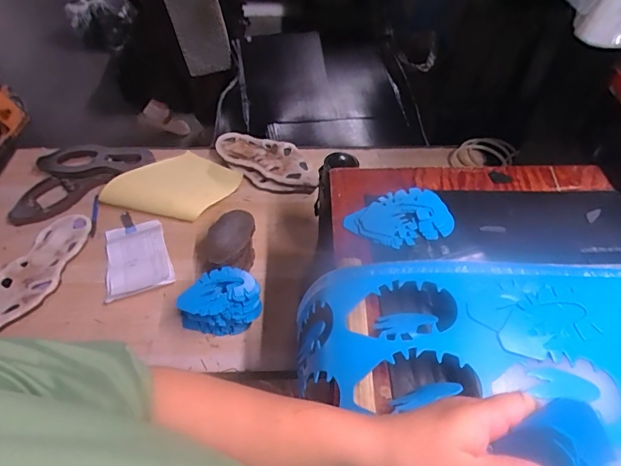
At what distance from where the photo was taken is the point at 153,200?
1.007m

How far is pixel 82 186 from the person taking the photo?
1037 millimetres

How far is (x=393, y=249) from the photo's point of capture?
0.598m

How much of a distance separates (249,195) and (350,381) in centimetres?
65.7

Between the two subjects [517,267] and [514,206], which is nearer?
[517,267]

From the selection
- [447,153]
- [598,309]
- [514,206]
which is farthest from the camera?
[447,153]

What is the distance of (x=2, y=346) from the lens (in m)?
0.262

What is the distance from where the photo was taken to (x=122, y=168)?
1.072 metres

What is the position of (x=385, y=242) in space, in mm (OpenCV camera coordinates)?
(104, 13, 600)

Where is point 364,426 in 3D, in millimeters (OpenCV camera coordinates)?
(37, 132, 295)

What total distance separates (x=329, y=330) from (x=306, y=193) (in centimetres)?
55.7

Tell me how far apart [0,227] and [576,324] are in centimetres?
109.6

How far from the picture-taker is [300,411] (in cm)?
31.1

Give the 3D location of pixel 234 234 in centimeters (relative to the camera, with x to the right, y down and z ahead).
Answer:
(-15.0, 0.3, 85.8)

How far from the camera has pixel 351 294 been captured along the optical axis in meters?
0.518

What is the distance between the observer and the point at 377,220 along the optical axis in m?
0.627

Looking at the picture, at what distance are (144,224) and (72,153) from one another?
296 millimetres

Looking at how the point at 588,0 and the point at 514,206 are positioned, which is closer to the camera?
the point at 588,0

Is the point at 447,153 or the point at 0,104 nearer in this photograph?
the point at 447,153

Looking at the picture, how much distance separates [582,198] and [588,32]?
25.1cm

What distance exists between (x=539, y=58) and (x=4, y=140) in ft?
7.391

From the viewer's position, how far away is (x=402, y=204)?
64.1 centimetres

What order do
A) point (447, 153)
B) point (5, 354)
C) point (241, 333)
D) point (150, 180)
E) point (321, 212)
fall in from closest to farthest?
point (5, 354)
point (241, 333)
point (321, 212)
point (150, 180)
point (447, 153)
